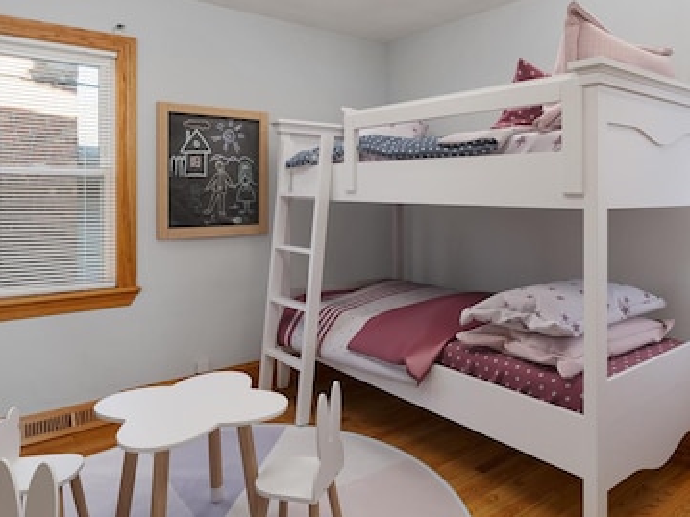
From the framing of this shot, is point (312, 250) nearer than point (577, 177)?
No

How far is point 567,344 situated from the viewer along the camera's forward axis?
6.48 feet

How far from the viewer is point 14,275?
3.02 metres

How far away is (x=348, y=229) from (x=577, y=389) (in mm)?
2348

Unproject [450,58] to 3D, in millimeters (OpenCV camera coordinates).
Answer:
(697, -1308, 3506)

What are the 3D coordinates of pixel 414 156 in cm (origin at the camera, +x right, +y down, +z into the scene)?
(30, -44, 234)

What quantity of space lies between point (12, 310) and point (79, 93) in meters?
1.13

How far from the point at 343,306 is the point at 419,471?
98 centimetres

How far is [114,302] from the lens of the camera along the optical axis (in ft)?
10.6

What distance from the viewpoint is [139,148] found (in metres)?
3.22

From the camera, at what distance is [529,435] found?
6.35 ft

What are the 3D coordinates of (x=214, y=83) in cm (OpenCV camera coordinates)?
(-75, -104, 339)

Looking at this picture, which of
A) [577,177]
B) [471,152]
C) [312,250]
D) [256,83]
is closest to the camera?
[577,177]

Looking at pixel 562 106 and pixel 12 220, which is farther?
pixel 12 220

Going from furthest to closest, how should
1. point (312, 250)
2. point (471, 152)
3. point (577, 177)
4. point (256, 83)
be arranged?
1. point (256, 83)
2. point (312, 250)
3. point (471, 152)
4. point (577, 177)

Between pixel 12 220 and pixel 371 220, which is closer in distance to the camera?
pixel 12 220

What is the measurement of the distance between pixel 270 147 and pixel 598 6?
2092 millimetres

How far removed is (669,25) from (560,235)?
1138 mm

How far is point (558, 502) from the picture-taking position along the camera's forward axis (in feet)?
6.97

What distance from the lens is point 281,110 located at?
3.64 meters

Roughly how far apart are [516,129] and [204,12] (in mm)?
2188

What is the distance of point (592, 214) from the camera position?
164 centimetres

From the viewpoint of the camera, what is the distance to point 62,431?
3.06 m
